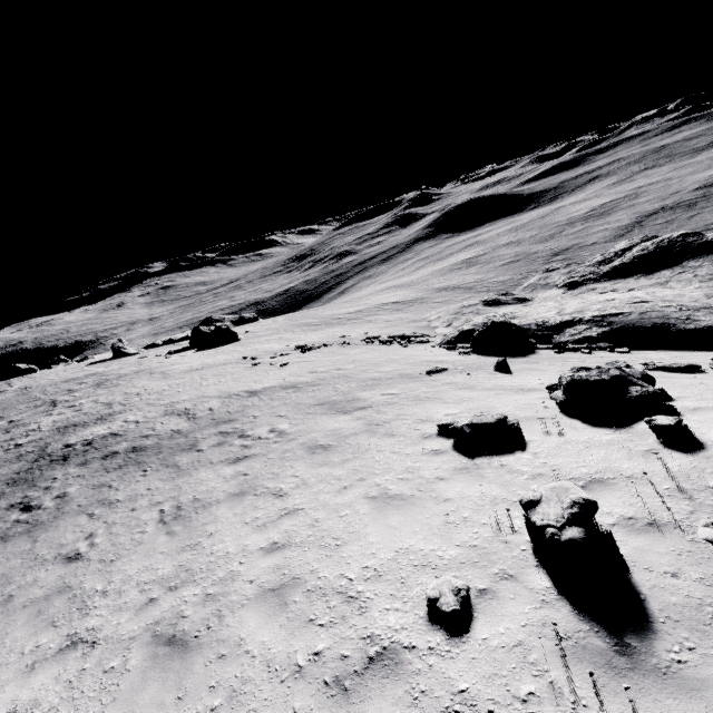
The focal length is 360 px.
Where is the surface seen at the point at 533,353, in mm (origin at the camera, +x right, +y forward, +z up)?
(9620, 19422, 152)

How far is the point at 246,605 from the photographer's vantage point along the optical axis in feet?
18.0

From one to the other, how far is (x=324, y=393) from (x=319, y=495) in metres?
7.95

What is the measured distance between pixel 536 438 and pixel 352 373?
38.8 feet

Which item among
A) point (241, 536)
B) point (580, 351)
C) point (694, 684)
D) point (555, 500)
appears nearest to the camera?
point (694, 684)

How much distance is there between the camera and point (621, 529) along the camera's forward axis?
15.5ft

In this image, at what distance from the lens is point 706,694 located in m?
3.02

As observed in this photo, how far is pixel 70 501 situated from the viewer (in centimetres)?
1176

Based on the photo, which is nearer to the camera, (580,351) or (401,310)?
(580,351)

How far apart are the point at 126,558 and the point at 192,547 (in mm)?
1698

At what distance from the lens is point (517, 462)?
706 centimetres

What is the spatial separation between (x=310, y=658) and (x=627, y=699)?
320 centimetres

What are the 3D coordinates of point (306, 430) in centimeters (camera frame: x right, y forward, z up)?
(-171, 1230, -256)

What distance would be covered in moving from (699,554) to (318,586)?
4.87 metres

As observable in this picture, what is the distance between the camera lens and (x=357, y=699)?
3.67 meters

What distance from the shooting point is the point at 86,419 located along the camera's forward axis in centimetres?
2064

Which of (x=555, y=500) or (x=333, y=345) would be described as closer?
(x=555, y=500)

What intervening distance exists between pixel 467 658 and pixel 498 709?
0.50 metres

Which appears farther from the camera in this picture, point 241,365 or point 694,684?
point 241,365

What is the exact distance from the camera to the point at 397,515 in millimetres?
6508

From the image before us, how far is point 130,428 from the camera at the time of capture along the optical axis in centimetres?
1725

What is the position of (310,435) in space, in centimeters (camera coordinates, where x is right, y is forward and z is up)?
(-153, 1183, -261)

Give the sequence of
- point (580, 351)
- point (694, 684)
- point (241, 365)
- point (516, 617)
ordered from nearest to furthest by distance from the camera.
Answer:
point (694, 684), point (516, 617), point (580, 351), point (241, 365)
